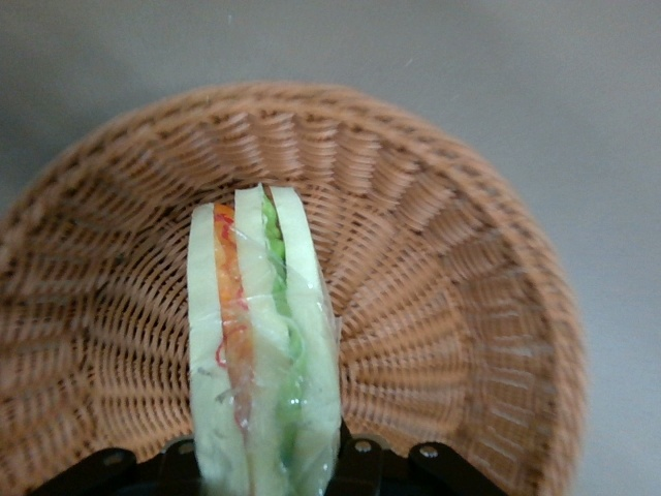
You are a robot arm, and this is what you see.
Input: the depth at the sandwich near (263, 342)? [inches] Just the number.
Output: 4.7
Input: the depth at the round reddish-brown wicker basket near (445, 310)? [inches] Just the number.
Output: 8.8
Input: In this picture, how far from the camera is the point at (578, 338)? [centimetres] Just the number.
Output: 19.5
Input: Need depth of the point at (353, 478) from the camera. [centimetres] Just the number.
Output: 9.9
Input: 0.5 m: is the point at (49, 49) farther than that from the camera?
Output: no
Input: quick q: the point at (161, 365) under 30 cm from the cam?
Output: yes
